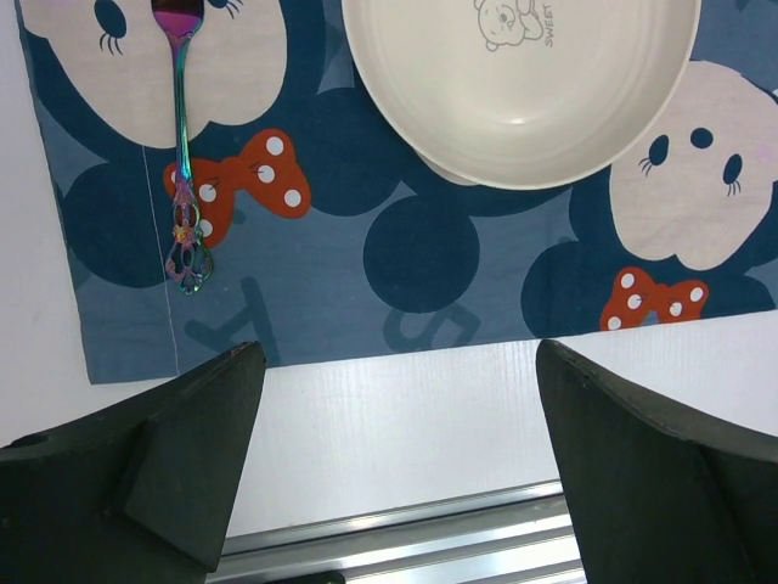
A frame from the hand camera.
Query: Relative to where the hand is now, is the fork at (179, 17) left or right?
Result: For the fork at (179, 17), it's left.
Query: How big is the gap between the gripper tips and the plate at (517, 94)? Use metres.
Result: My estimate: 0.203 m.
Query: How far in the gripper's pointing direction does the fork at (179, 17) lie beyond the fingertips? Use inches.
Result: Estimated 7.4 in.
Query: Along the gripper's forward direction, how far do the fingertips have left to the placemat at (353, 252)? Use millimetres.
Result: That'd be 121 mm.
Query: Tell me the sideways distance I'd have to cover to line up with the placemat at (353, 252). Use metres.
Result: My estimate is 0.027 m to the left.
